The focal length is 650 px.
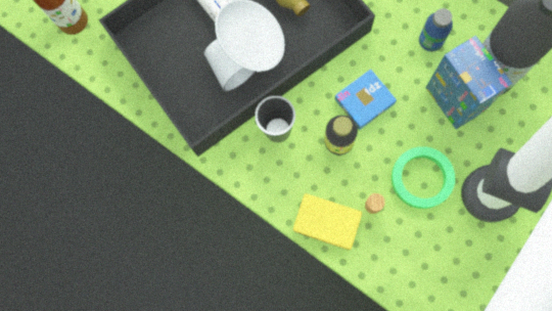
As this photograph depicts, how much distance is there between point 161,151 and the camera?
6.884ft

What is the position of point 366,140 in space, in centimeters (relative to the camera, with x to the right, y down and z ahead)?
(16.3, -2.7, 118.1)

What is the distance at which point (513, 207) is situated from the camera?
1112 mm

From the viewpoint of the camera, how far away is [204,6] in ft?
3.95

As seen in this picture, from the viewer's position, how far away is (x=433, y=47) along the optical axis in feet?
3.89

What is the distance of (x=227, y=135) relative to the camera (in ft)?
3.91

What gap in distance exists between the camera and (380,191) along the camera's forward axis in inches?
45.74

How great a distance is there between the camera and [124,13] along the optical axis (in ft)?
3.93

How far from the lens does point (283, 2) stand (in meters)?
1.20

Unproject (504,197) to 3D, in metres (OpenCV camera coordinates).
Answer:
(0.338, 0.062, 0.981)

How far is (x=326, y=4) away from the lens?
123.3 centimetres
